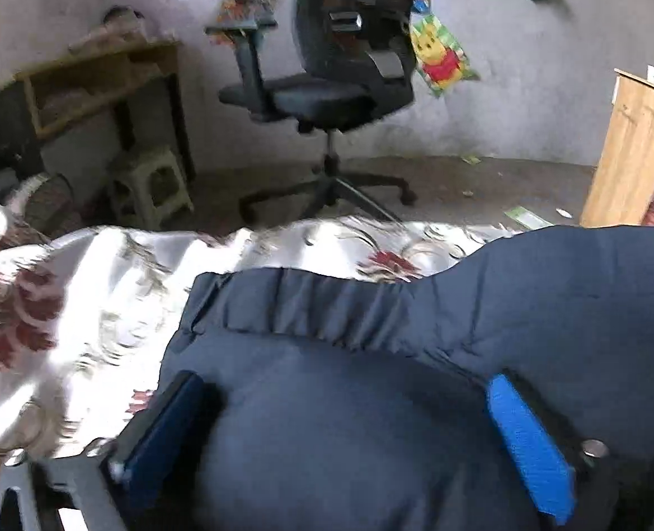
[INFO] pixel (348, 73) depth value (metres): 0.70
[INFO] camera range gap pixel (208, 27) over pixel (141, 426) (metres): 0.59
[INFO] pixel (493, 112) camera distance (metres): 1.57
[INFO] pixel (256, 149) behind pixel (433, 217) (depth) (metres): 0.36
[INFO] measured depth of pixel (598, 61) (metres): 1.32
